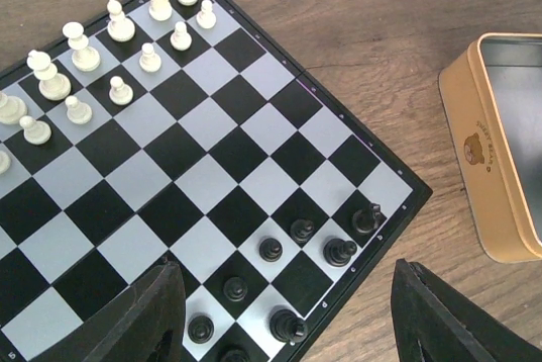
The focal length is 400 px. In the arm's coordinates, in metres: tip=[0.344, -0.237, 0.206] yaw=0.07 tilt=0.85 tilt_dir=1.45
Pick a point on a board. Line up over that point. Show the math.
Board: pixel (229, 147)
Going straight down, the gripper lands at: (234, 301)
Offset right in the image ≈ -0.008 m
Offset up in the image ≈ 0.106 m
Image right, in the arm's axes = (cos(yaw), sin(yaw)) = (cos(0.07), sin(0.07)) = (0.998, 0.070)
Image up, in the arm's axes = (-sin(yaw), cos(yaw)) = (-0.070, 0.998)
Move = offset right × image right + offset up × image up = -0.008 × (0.998, 0.070) + 0.106 × (-0.070, 0.998) = (-0.015, 0.105) m
Target = tip + move = (0.344, -0.237) + (-0.015, 0.105) = (0.329, -0.132) m
Length of the move = √((-0.015)² + 0.105²) = 0.106 m
Lined up already (within 0.02 m)? 0.106 ≥ 0.02, so no
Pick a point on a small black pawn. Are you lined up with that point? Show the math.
Small black pawn: pixel (339, 251)
Going straight down, the gripper lands at: (234, 301)
Offset right in the image ≈ 0.069 m
Offset up in the image ≈ 0.031 m
Image right, in the arm's axes = (cos(yaw), sin(yaw)) = (cos(0.07), sin(0.07)) = (0.998, 0.070)
Image up, in the arm's axes = (-sin(yaw), cos(yaw)) = (-0.070, 0.998)
Move = offset right × image right + offset up × image up = 0.069 × (0.998, 0.070) + 0.031 × (-0.070, 0.998) = (0.067, 0.036) m
Target = tip + move = (0.344, -0.237) + (0.067, 0.036) = (0.411, -0.201) m
Length of the move = √(0.067² + 0.036²) = 0.076 m
Lined up (within 0.02 m)? 0.076 ≥ 0.02, so no
